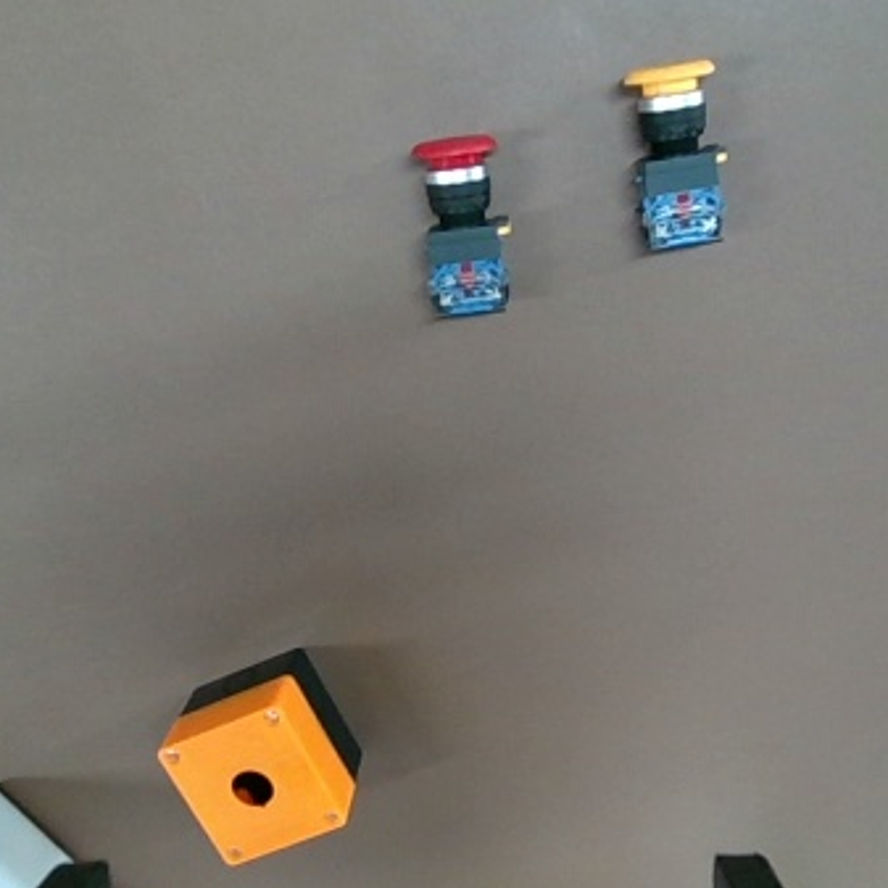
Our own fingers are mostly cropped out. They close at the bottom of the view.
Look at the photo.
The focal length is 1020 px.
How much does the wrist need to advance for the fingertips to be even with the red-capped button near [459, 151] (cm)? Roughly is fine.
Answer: 30 cm
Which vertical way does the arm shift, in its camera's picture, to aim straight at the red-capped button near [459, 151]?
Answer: up
